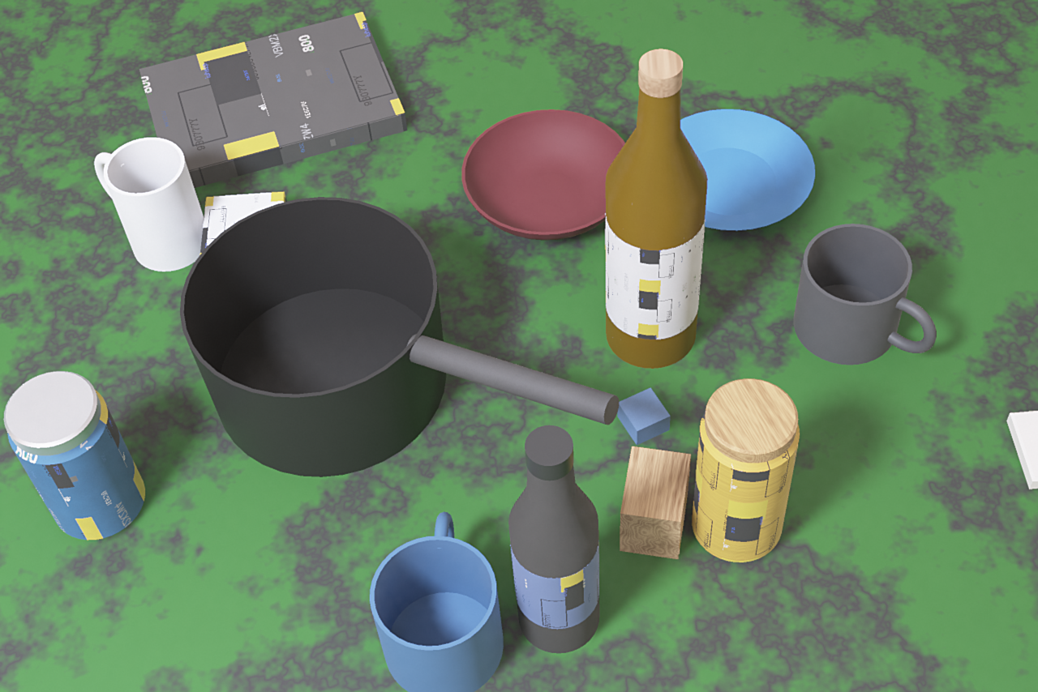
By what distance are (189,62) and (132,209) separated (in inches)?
9.99

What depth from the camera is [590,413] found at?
1030mm

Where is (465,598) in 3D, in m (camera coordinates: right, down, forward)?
(-0.040, 0.189, 1.096)

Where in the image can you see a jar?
(744, 469)

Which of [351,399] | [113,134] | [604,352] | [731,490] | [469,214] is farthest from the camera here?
[113,134]

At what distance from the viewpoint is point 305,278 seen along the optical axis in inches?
49.85

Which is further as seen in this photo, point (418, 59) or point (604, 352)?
point (418, 59)

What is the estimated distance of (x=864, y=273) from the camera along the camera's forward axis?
1239 millimetres

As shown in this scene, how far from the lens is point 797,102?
4.592 ft

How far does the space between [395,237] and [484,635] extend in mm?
355

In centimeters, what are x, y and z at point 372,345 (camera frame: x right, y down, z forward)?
(-12.4, 0.0, 124.3)

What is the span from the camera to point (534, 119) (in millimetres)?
1357

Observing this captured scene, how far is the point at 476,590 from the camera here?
1.078 metres

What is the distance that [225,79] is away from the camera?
1.424 m

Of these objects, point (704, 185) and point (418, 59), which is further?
point (418, 59)

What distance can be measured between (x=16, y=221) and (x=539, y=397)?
23.13 inches

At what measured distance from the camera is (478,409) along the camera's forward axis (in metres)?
1.203

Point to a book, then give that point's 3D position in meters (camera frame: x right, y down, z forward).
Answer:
(274, 99), at (-0.234, -0.236, 1.405)

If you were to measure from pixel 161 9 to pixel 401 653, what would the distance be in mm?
822
